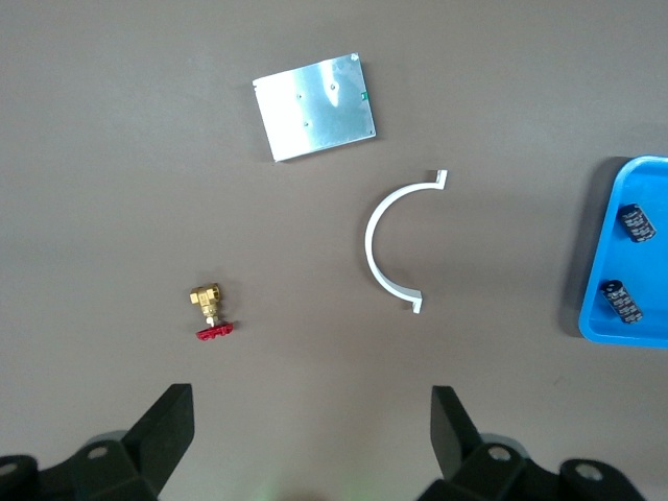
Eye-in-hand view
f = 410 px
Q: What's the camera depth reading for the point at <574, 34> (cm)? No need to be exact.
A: 51
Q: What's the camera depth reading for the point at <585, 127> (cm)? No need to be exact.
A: 53
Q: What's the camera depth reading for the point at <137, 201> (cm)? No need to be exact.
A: 55
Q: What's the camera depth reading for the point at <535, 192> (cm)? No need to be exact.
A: 55
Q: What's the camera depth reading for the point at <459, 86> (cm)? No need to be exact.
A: 52
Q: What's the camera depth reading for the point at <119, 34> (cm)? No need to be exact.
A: 50
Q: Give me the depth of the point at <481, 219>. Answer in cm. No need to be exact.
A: 56
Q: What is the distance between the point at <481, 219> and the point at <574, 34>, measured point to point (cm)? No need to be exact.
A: 26
